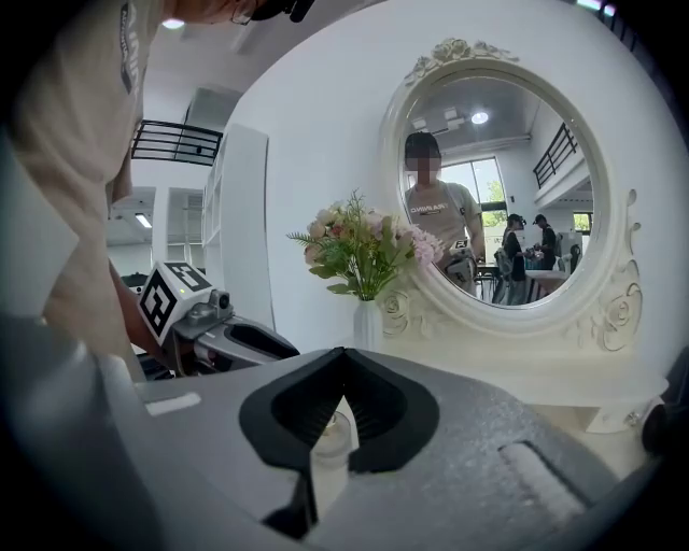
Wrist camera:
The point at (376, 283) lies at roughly 0.313 metres from the camera.
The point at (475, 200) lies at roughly 0.269 metres from the camera.
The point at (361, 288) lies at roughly 0.313 metres from the camera.
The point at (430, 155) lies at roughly 0.307 metres from the camera.
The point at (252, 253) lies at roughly 0.811 metres from the camera.
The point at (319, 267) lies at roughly 0.311 metres from the camera.
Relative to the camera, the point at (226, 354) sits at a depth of 0.123 metres.
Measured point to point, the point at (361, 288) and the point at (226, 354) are 0.241 metres apart.
